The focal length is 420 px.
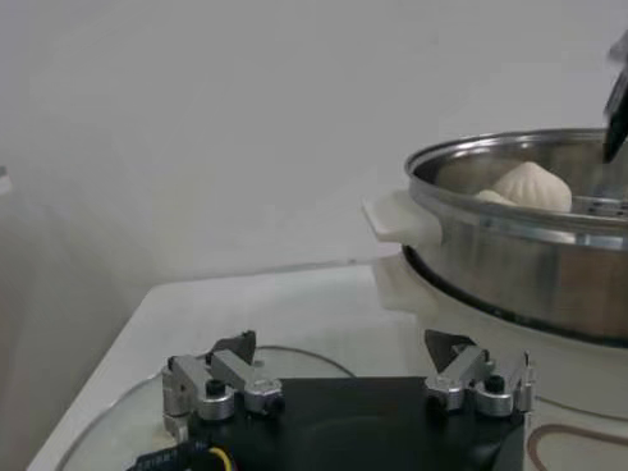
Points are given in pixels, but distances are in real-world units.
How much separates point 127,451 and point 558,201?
1.489 feet

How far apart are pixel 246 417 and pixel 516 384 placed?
105mm

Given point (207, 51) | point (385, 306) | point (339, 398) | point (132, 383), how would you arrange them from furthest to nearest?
point (207, 51), point (132, 383), point (385, 306), point (339, 398)

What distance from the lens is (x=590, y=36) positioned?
1.888 ft

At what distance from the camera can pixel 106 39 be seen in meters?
0.565

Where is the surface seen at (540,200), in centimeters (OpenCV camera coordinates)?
(21.2, -3.3, 38.9)

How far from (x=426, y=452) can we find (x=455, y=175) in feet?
1.097

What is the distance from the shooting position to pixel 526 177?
1.308ft

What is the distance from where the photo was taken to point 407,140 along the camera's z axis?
2.050 ft

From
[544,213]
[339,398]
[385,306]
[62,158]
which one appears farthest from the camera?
[62,158]

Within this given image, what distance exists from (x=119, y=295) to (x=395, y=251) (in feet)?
1.534

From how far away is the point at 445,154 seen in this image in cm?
41.6

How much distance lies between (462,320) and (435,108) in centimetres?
40.8

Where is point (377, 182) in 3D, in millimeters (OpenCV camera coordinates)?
(99, -82, 648)

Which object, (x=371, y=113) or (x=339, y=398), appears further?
(x=371, y=113)

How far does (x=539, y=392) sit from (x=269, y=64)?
0.506 metres

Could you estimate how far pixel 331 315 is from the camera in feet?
1.813

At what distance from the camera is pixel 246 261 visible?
0.691m

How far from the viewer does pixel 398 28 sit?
565 millimetres

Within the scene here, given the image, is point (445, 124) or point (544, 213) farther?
point (445, 124)

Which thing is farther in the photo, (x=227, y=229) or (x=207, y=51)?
(x=227, y=229)

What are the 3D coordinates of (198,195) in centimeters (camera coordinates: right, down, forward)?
(-17.7, -6.2, 64.9)

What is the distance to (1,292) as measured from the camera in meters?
0.698
